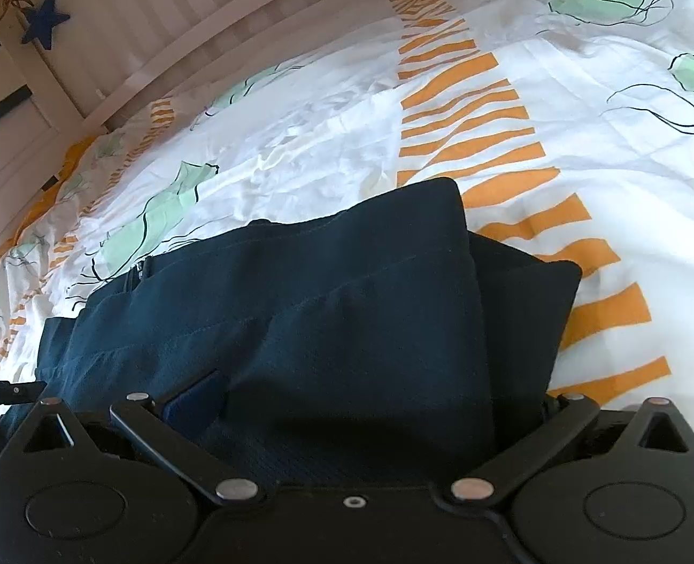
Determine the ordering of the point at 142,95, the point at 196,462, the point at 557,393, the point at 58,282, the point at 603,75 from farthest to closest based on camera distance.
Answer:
the point at 142,95
the point at 58,282
the point at 603,75
the point at 557,393
the point at 196,462

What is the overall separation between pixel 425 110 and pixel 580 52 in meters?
0.139

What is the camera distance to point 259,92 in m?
0.585

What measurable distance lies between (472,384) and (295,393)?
5.4 cm

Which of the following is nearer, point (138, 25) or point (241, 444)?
point (241, 444)

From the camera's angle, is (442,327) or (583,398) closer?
(583,398)

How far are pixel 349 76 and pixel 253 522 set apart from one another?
53.0 centimetres

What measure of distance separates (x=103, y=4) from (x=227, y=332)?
145.6 cm

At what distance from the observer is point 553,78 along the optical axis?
230 mm

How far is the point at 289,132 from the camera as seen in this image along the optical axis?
0.427 m

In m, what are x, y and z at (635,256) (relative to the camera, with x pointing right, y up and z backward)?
(0.106, 0.009, -0.119)

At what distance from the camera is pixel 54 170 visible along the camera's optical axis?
1.096 meters

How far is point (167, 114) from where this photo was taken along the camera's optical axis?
1.073 metres

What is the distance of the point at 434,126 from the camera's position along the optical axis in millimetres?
271

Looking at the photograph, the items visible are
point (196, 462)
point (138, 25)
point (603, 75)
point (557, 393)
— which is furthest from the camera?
point (138, 25)

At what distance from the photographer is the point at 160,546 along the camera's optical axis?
4.1 centimetres

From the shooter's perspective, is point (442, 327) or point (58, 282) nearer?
point (442, 327)

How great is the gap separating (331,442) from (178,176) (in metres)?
0.586

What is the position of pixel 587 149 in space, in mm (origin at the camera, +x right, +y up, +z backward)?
(124, 69, -171)

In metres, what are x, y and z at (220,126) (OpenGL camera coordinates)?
(-0.206, 0.251, -0.587)

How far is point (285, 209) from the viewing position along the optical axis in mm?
296

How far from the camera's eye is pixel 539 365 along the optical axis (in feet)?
0.327

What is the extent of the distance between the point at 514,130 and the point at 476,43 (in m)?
0.230
